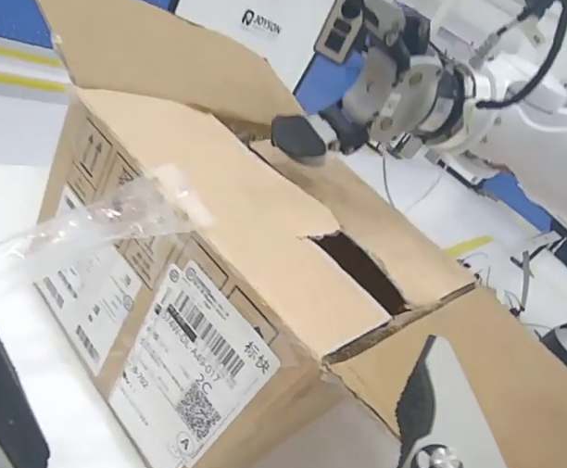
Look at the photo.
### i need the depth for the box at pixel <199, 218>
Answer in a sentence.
It's about 0.232 metres away.

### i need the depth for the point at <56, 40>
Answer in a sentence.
It's about 0.296 metres away.

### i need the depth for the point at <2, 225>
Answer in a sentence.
It's about 0.374 metres away.

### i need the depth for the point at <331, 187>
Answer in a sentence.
It's about 0.442 metres away.

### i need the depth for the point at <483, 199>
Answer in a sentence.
It's about 5.809 metres away.

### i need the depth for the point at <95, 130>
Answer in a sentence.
It's about 0.271 metres away.

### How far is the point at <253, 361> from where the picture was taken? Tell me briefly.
0.211 metres or so.

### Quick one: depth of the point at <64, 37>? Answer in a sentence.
Its depth is about 0.303 metres.

